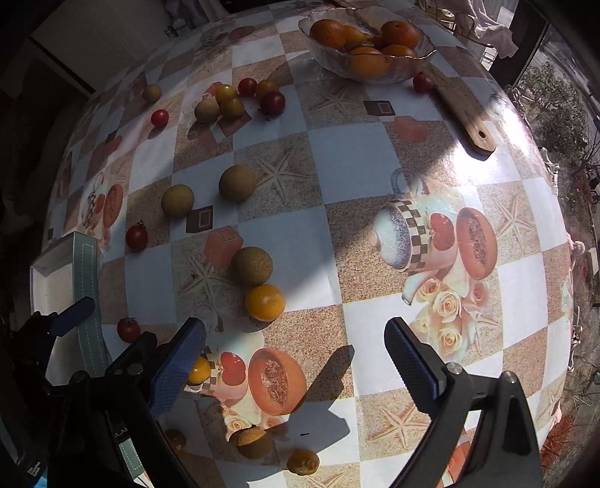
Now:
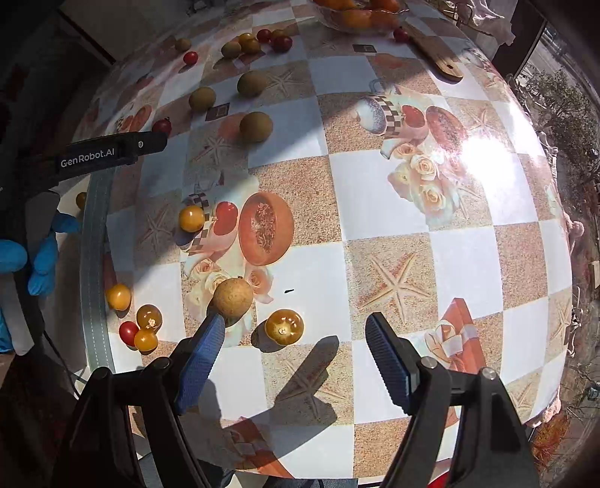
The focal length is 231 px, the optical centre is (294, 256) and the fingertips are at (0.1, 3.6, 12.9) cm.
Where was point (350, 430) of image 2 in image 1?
out of view
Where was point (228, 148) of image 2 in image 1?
[221, 284]
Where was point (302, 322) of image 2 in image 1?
[318, 459]
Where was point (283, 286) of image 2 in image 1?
[299, 431]
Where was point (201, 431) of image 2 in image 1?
out of view
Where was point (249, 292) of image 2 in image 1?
[267, 432]
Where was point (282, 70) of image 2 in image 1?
[276, 151]
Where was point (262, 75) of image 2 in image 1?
[250, 168]
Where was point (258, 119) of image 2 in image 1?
[253, 256]
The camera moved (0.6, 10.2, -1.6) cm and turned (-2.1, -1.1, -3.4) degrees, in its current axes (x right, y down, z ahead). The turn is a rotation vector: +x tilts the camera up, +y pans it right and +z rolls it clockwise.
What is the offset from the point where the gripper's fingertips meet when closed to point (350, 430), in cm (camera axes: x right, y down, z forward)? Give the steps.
Same point in image 1: out of view, so can't triangulate
Depth ≈ 13.0 cm
Right of the camera ≈ 4.1 cm
Down from the camera ≈ 12.7 cm
From the fingertips = (right, down, depth) - fingertips = (4.1, 12.7, 13.0) - (0.1, 3.6, 12.9) = (4.0, 9.1, 0.1) cm
Between the fingers? no
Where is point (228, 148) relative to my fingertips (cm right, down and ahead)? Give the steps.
Same point in image 1: (221, 284)
Lens distortion: too large to triangulate
Depth ≈ 17.6 cm
Right of the camera ≈ -5.6 cm
Down from the camera ≈ -9.1 cm
From the fingertips = (right, down, depth) - fingertips = (-5.6, -9.1, 17.6) - (0.1, 3.6, 12.9) = (-5.7, -12.7, 4.7) cm
Between the fingers? no
